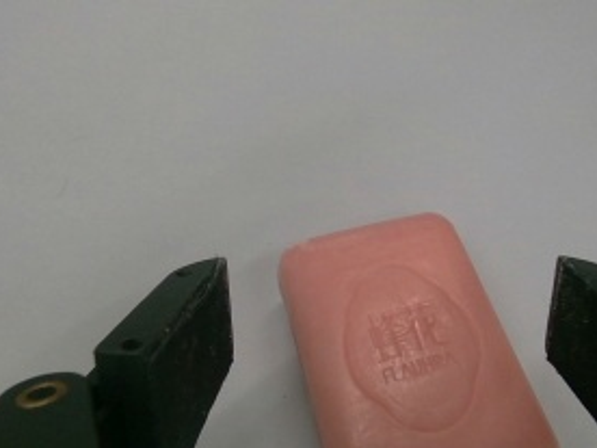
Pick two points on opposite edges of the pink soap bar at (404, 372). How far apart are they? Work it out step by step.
True size ≈ 5.1 cm
Edge pixels: (310, 397), (508, 345)
Size in the image = √((508 - 310)² + (397 - 345)²) = 205 px
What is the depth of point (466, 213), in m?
0.170
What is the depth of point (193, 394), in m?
0.080
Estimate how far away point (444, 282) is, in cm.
12.4
